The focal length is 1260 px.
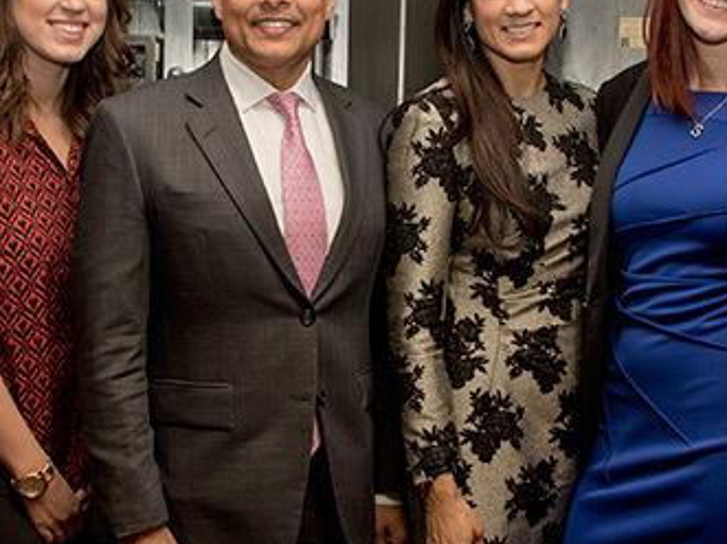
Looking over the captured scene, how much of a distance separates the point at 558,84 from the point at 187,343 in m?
0.72

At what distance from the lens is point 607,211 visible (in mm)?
1795

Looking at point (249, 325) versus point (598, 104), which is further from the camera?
point (598, 104)

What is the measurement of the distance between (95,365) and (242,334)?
19cm

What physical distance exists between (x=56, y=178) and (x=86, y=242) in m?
0.18

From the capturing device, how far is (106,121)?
5.41 feet

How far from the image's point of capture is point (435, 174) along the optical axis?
1.80m

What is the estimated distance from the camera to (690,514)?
1765 mm

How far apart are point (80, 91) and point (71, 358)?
0.41 m

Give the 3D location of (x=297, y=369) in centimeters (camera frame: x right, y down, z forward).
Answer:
(-9, 13, 168)

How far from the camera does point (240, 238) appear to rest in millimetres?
1650

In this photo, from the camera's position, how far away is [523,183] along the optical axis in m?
1.81

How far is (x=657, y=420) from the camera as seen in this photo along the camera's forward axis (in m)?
1.78

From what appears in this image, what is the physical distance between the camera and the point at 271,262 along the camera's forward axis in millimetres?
1659

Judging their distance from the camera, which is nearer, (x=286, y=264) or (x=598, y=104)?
(x=286, y=264)

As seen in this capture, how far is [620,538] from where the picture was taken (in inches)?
71.3

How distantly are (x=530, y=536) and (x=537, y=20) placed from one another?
767 mm

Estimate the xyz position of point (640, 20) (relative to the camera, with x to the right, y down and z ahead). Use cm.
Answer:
(66, -60, 298)

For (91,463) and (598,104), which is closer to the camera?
(91,463)

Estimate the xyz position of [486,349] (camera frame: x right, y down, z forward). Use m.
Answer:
(0.18, 0.11, 1.83)

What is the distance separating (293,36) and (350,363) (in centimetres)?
45
